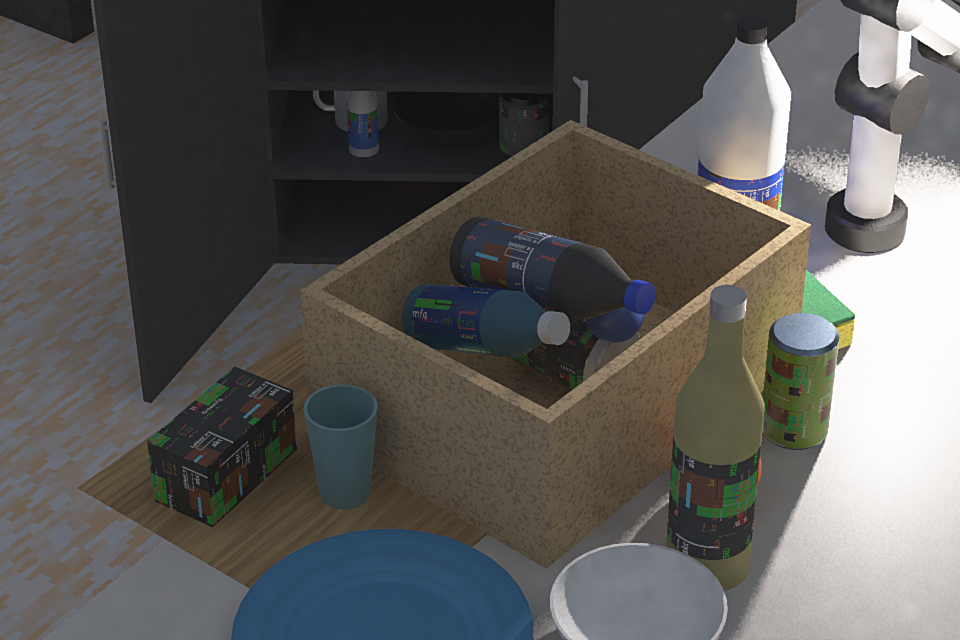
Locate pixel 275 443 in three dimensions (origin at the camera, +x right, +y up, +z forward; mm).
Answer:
(-194, -117, 2038)

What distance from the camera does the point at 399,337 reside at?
1941 millimetres

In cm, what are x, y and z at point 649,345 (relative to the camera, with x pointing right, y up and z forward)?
(15.2, -2.3, 193.0)

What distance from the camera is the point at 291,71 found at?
3.491 metres

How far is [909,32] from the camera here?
2.207 m

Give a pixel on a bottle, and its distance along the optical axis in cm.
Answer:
(717, 449), 182.0 cm

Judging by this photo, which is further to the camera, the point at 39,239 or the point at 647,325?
the point at 39,239

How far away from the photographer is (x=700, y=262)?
2.191 m

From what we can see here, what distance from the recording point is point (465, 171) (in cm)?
356.5

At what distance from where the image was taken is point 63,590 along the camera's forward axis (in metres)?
3.035

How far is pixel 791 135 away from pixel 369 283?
0.702 m

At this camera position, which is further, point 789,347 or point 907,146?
point 907,146

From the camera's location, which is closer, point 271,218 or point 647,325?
point 647,325

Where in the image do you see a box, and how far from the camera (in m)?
(222, 446), 1.966 m

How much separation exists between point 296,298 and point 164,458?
1.631 metres

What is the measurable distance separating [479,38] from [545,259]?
5.347 feet

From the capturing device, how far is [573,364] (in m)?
2.088

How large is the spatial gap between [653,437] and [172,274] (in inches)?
58.44

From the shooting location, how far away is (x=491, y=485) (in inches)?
76.39
